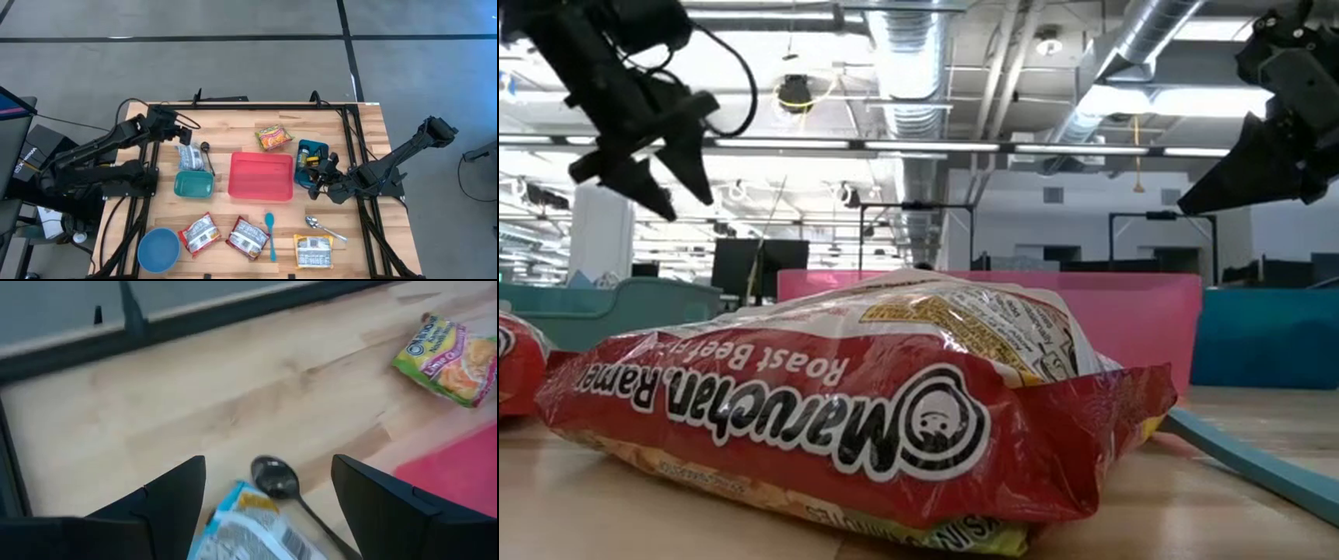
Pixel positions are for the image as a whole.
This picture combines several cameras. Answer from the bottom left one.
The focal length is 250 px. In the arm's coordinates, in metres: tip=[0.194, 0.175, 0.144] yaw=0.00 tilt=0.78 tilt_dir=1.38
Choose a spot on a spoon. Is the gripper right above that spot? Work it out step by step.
Spoon: pixel (273, 478)
Spot straight below the gripper: (235, 501)
Error right in the picture: about 0.043 m
Error up in the picture: about 0.028 m
Picture right, in the arm's axes = (cos(yaw), sin(yaw)) = (cos(0.00), sin(0.00)) = (1.000, 0.000)
Picture up, in the arm's axes = (-sin(yaw), cos(yaw)) = (0.000, 1.000)
Move = error right * picture right + error up * picture up = 0.043 * (1.000, 0.000) + 0.028 * (0.000, 1.000) = (0.043, 0.028) m
New position = tip + move = (0.194, 0.175) + (0.043, 0.028) = (0.237, 0.203) m
Length of the move = sqrt(0.043^2 + 0.028^2) = 0.051 m
Lined up (within 0.02 m)? 0.051 >= 0.02, so no
